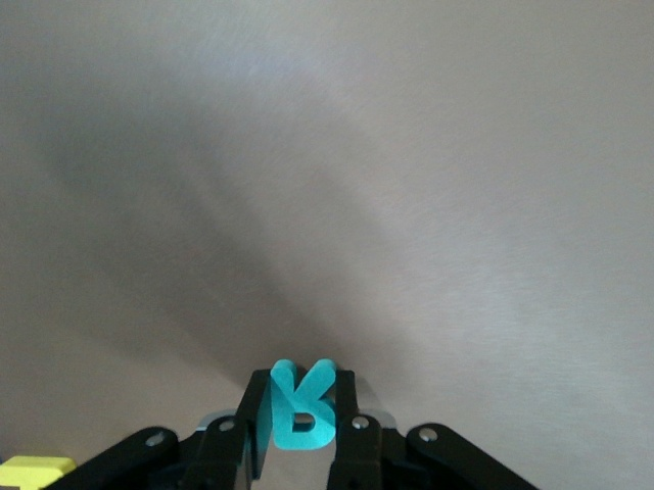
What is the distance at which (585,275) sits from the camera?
16.0 centimetres

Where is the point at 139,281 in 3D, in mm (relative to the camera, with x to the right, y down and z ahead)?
(-82, 15, 171)

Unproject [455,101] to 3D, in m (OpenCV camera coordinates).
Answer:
(0.051, -0.058, 0.158)

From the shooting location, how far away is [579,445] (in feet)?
0.541

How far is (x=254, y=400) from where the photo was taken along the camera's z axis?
13.4 cm

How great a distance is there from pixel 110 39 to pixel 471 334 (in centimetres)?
19.5

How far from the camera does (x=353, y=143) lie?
0.161 metres

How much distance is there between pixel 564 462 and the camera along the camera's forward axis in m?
0.166

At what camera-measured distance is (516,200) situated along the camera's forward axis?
15.9cm

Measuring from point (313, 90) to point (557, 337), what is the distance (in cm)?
14.3

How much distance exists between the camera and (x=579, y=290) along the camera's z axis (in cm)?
16.0

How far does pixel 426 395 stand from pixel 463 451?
6.7 cm

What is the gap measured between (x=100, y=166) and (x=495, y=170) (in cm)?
16.5

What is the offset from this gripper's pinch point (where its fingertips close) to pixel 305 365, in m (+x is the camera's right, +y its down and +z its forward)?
(0.000, -0.009, 0.005)

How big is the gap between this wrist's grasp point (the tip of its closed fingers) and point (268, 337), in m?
0.026

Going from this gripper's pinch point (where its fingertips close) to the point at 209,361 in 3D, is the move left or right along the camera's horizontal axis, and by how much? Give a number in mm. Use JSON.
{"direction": "left", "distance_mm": 41}

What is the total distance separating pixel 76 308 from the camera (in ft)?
0.569

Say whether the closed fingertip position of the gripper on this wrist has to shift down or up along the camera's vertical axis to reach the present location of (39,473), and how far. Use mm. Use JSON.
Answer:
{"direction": "down", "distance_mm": 39}

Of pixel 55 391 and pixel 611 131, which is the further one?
pixel 55 391

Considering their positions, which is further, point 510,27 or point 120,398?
point 120,398

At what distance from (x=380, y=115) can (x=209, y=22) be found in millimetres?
80

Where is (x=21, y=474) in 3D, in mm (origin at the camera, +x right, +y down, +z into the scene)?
(-134, 100, 172)

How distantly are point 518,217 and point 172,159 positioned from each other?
145 millimetres

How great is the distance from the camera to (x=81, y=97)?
0.167m
